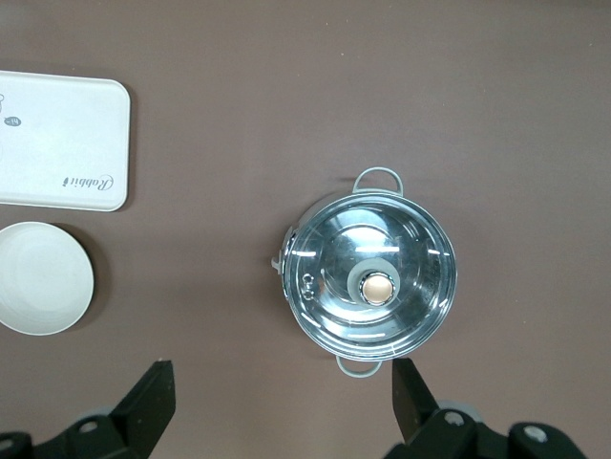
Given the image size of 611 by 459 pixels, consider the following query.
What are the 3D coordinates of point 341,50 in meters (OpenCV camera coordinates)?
(0.056, -0.302, 0.614)

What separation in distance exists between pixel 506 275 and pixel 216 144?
556mm

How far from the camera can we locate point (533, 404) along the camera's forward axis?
67.3cm

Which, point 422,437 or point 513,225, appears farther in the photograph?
point 513,225

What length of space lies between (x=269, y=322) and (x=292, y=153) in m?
0.30

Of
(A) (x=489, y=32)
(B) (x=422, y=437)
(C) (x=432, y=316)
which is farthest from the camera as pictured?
(A) (x=489, y=32)

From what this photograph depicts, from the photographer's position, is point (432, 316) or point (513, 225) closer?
point (432, 316)

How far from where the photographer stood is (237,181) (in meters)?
0.64

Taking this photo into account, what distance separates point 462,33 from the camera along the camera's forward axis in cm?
61.1

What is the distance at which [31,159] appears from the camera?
63.0 cm

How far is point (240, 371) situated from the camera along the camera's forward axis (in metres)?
0.67

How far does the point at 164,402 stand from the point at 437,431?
98 millimetres

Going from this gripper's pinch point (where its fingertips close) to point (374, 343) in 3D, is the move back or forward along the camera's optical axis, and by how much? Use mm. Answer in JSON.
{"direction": "forward", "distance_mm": 385}

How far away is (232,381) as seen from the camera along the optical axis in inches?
26.41

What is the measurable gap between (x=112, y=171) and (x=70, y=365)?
0.36 metres

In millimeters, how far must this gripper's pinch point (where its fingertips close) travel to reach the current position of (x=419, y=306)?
439

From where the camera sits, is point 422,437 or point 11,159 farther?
point 11,159

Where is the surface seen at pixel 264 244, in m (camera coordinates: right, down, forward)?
(-0.075, 0.023, 0.646)

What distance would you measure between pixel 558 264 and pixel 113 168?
797 millimetres

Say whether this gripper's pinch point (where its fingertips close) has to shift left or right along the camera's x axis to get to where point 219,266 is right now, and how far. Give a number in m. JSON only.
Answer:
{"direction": "left", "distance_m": 0.145}

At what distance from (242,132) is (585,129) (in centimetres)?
58.5

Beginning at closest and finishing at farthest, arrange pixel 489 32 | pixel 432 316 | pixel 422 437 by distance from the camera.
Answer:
pixel 422 437 → pixel 432 316 → pixel 489 32

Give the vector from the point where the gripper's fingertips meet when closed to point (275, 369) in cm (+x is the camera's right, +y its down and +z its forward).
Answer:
(-4.8, 19.1, 50.5)

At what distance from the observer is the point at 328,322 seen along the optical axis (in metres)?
0.55

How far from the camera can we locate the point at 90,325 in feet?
2.17

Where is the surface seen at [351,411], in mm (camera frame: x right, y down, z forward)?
(81, 332, 676)

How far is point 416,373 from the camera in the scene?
13.5cm
